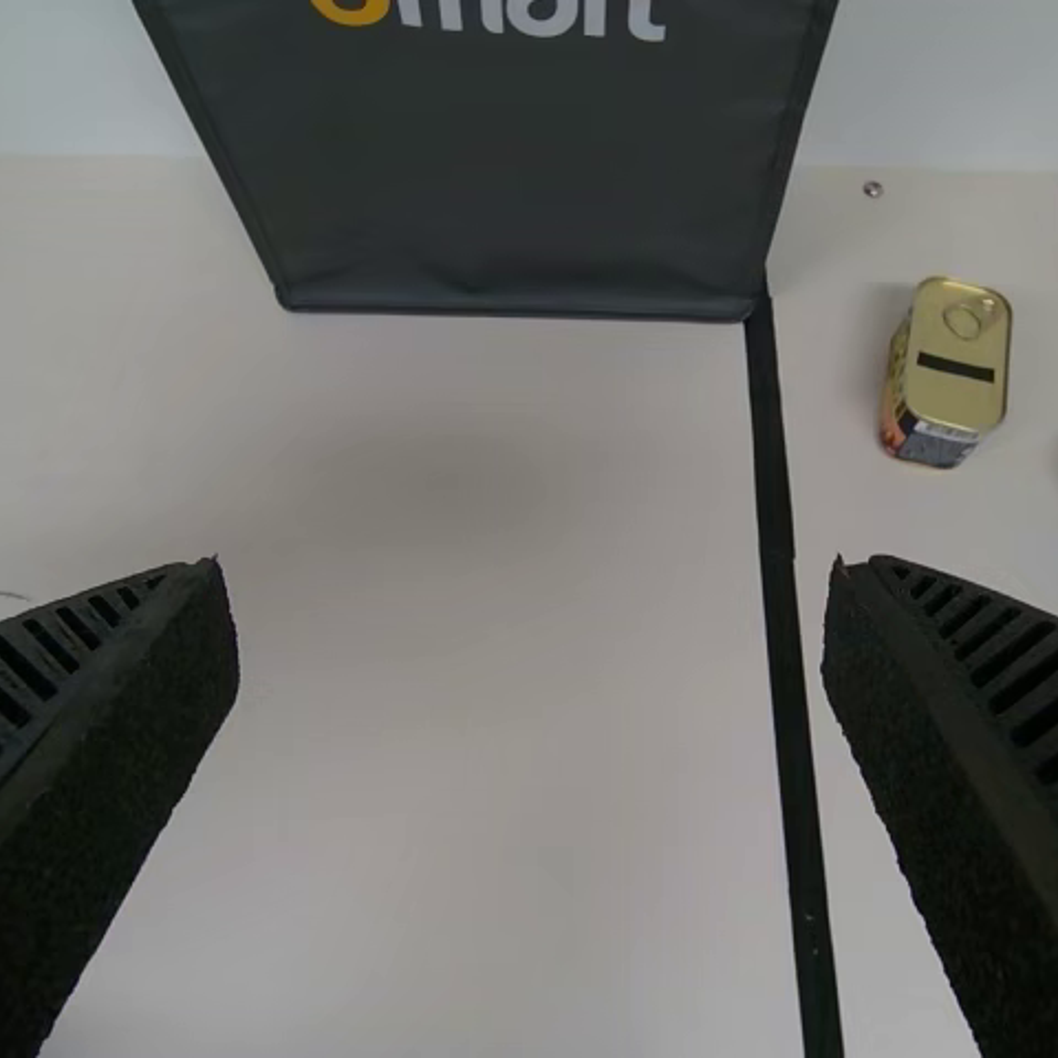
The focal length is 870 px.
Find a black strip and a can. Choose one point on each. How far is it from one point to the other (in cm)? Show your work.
Black strip: pixel (818, 997), depth ≈ 38.5 cm
Can: pixel (951, 351), depth ≈ 47.5 cm
Difference across the image ≈ 32.2 cm
Depth difference = 47.5 − 38.5 = 9.0 cm
Distance = √(difference across the image² + depth difference²) = √(32.2² + 9.0²) = 33.4 cm
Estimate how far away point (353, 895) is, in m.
0.399
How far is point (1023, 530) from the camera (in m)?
0.484
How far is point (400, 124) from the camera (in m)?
0.414
